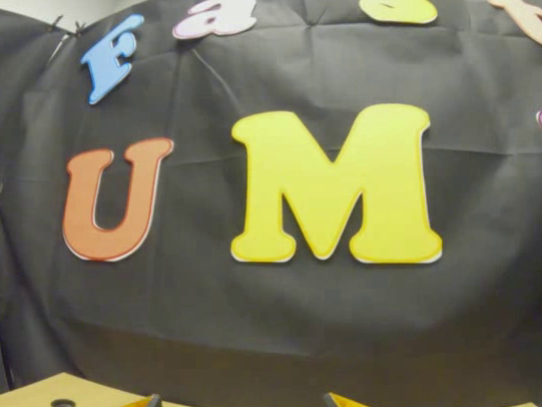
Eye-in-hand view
the point at (415, 101) or the point at (25, 343) farther away - the point at (25, 343)
the point at (167, 383) or the point at (124, 86) farther away - the point at (124, 86)
the point at (519, 220) or the point at (335, 65) farther away - the point at (335, 65)
the point at (25, 343) ↔ the point at (124, 86) distance - 86.7 cm
est. distance the point at (335, 65) to the point at (415, 101) - 18.5 cm
the point at (418, 224) z distance from camera - 48.3 cm
point-to-point distance the point at (519, 220)–the point at (418, 224) - 18.9 cm
